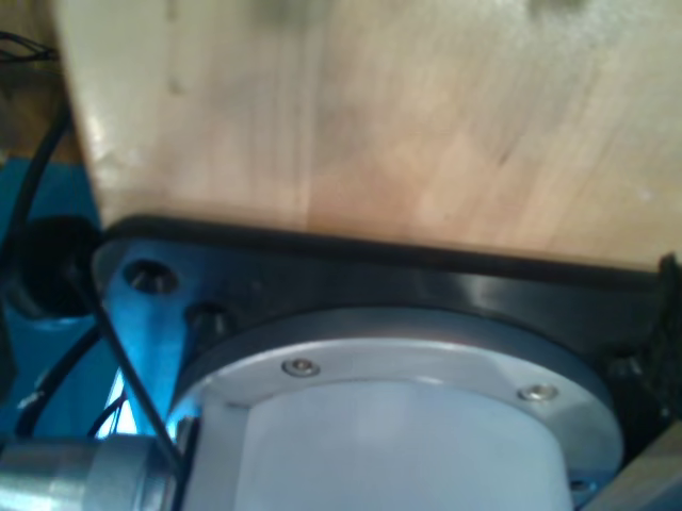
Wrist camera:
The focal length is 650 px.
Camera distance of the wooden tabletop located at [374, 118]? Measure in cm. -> 11.4 cm
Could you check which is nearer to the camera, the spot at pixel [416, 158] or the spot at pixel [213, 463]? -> the spot at pixel [416, 158]
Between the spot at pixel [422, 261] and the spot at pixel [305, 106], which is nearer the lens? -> the spot at pixel [305, 106]
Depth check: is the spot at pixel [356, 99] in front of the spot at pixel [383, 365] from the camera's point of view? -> yes
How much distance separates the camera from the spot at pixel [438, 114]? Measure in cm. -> 11.3 cm
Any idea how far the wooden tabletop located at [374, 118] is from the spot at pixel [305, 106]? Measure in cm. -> 1.2 cm
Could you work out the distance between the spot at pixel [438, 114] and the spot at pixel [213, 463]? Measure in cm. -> 9.4 cm
